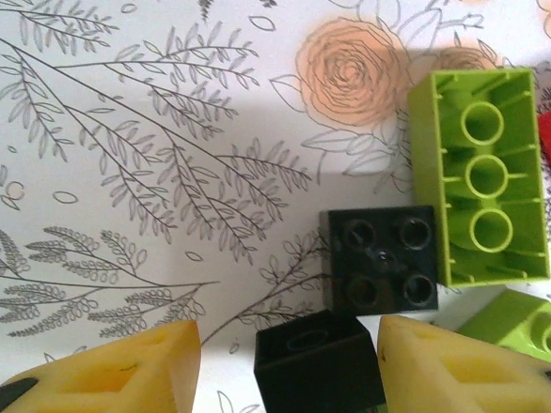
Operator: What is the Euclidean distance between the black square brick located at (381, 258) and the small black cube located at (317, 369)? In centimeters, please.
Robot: Approximately 3.6 cm
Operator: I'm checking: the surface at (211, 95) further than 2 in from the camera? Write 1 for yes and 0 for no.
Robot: 1
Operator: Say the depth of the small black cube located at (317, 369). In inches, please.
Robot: Approximately 3.7 in
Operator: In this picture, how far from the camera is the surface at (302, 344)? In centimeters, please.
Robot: Approximately 10.0 cm
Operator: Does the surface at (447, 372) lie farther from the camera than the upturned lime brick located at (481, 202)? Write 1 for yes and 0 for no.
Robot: 0
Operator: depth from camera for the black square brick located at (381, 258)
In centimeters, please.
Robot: Approximately 10.7 cm
